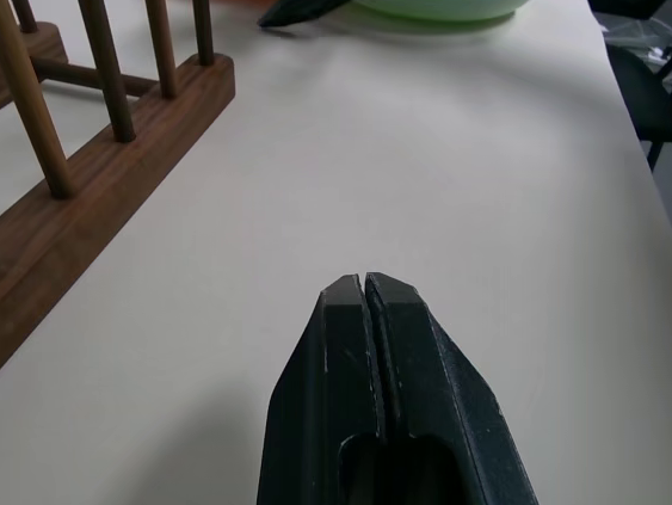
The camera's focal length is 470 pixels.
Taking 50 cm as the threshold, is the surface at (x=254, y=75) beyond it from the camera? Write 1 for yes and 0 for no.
0
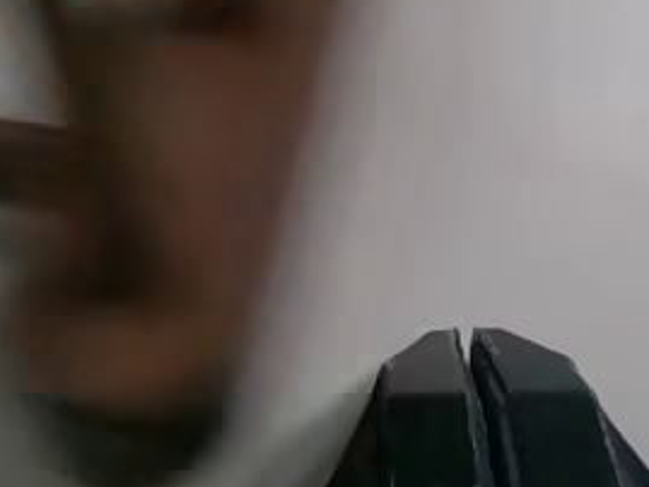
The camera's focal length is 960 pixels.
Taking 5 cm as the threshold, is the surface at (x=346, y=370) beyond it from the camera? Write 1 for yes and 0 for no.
1
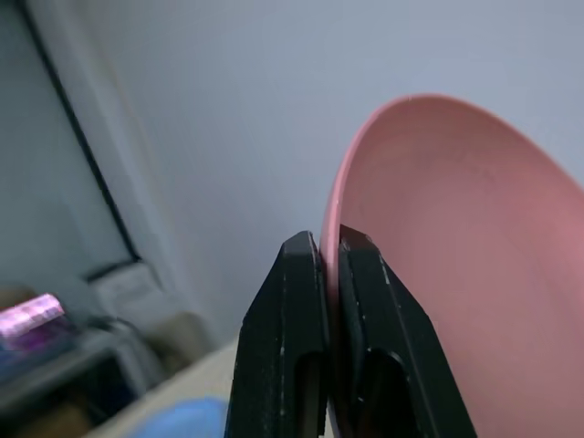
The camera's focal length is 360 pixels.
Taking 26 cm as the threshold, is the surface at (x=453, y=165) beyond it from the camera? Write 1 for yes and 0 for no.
0
